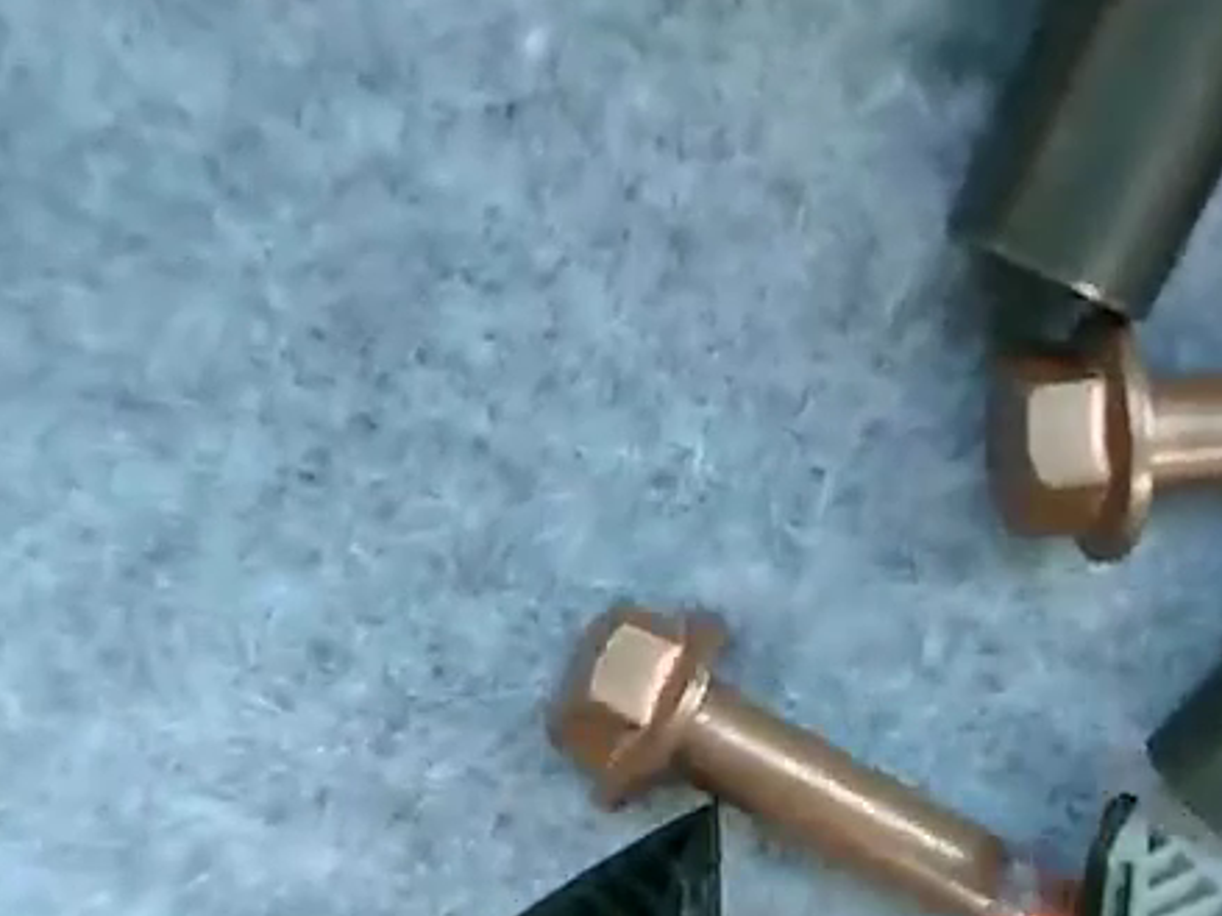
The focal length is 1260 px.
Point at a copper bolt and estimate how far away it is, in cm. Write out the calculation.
Pixel: (789, 775)
Opposite edges: (567, 673), (1001, 842)
Size in the image = √((1001 - 567)² + (842 - 673)²) = 466 px
True size ≈ 4.4 cm
Distance from the camera = focal length · true size / size in the image = 1260 · 4.4 / 466 = 11.9 cm
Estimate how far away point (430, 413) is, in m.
0.11
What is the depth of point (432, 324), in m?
0.10
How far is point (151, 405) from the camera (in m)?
0.11
